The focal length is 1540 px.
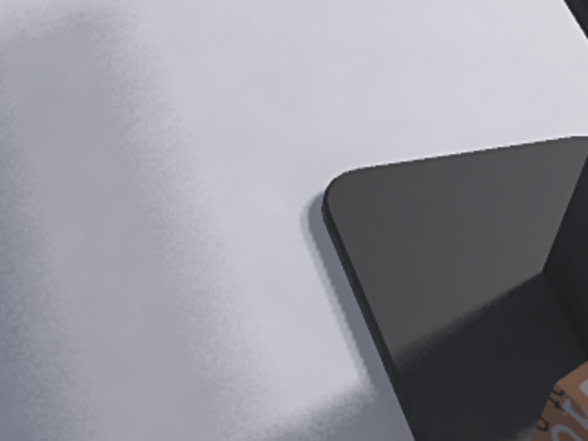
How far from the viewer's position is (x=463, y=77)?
33.61 inches

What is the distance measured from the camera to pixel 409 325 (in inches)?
28.51

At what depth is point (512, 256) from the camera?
0.76 m

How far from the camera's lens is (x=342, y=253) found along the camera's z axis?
2.461 feet
